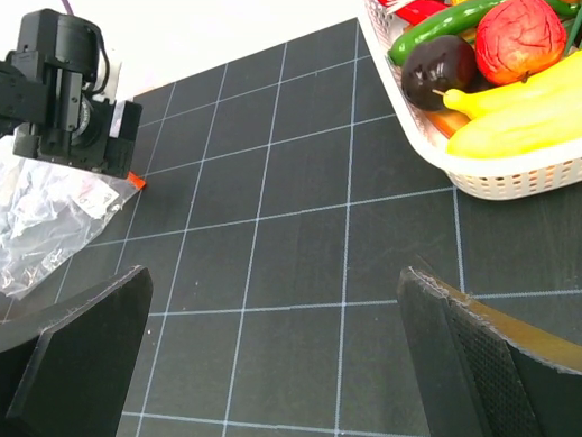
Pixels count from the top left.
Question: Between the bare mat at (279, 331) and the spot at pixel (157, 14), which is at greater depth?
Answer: My answer is the spot at pixel (157, 14).

